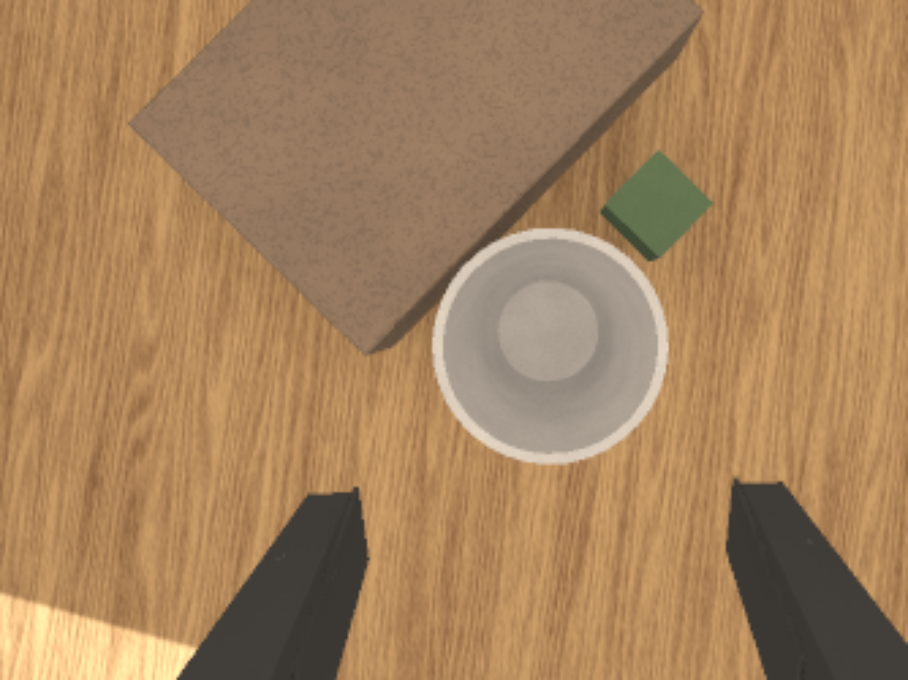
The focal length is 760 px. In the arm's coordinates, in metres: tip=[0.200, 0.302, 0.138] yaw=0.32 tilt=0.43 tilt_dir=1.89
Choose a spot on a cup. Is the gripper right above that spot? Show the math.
Cup: pixel (550, 346)
Spot straight below the gripper: (544, 400)
Error right in the picture ≈ 0.003 m
Error up in the picture ≈ 0.018 m
Picture right, in the arm's axes = (cos(yaw), sin(yaw)) = (cos(0.32), sin(0.32)) = (0.949, 0.315)
Picture up, in the arm's axes = (-sin(yaw), cos(yaw)) = (-0.315, 0.949)
Move = error right × picture right + error up × picture up = 0.003 × (0.949, 0.315) + 0.018 × (-0.315, 0.949) = (-0.003, 0.018) m
Goal = tip + move = (0.200, 0.302) + (-0.003, 0.018) = (0.197, 0.320) m
Length of the move = √((-0.003)² + 0.018²) = 0.018 m
Lined up (within 0.02 m)? 0.018 < 0.02, so yes
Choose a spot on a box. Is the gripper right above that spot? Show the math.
Box: pixel (420, 72)
Spot straight below the gripper: (544, 400)
Error right in the picture ≈ -0.041 m
Error up in the picture ≈ 0.117 m
Picture right, in the arm's axes = (cos(yaw), sin(yaw)) = (cos(0.32), sin(0.32)) = (0.949, 0.315)
Picture up, in the arm's axes = (-sin(yaw), cos(yaw)) = (-0.315, 0.949)
Move = error right × picture right + error up × picture up = -0.041 × (0.949, 0.315) + 0.117 × (-0.315, 0.949) = (-0.076, 0.098) m
Goal = tip + move = (0.200, 0.302) + (-0.076, 0.098) = (0.124, 0.400) m
Length of the move = √((-0.076)² + 0.098²) = 0.124 m
Lined up (within 0.02 m)? 0.124 ≥ 0.02, so no
